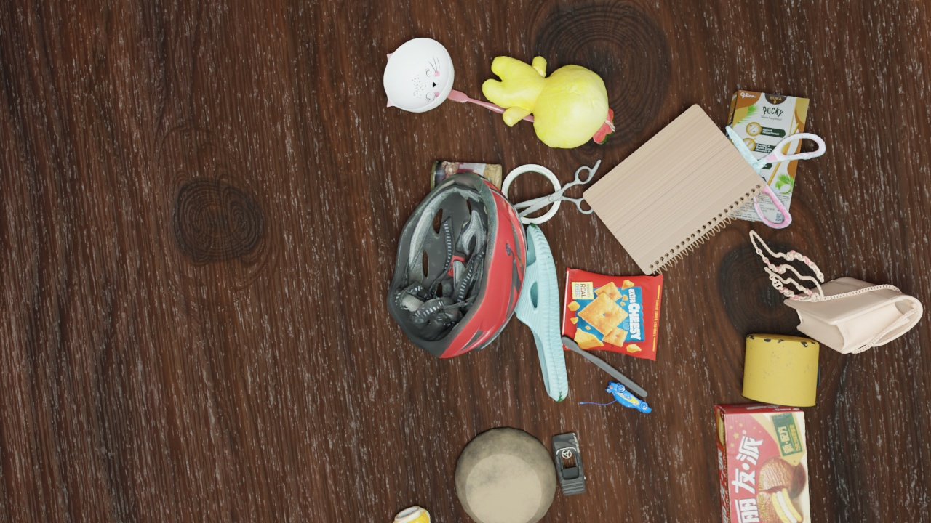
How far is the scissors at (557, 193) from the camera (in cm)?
102.4
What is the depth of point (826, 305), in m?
0.855
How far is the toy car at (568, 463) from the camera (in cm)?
103.1
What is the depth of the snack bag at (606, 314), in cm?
102.8
